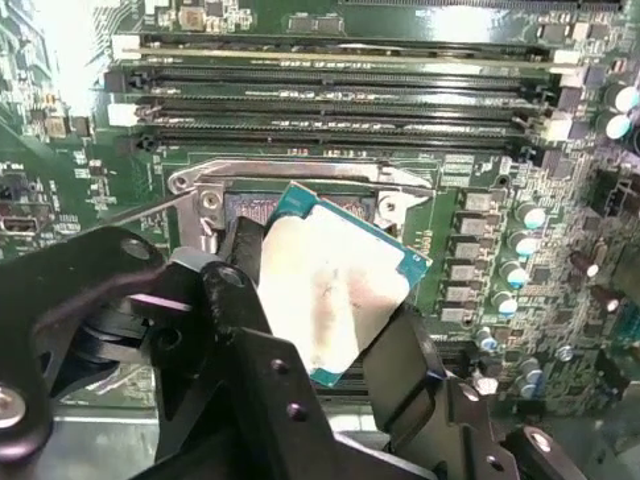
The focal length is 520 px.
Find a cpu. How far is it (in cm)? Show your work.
Location: (335, 290)
Edges: (262, 254), (383, 326)
Size in pixels = √((383 − 262)² + (326 − 254)²) = 141 px
Real size ≈ 4.1 cm
Distance = focal length × real size / size in pixels = 520 × 4.1 / 141 = 15.1 cm
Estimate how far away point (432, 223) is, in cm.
21.4
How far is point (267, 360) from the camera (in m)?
0.087
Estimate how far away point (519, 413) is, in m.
0.271
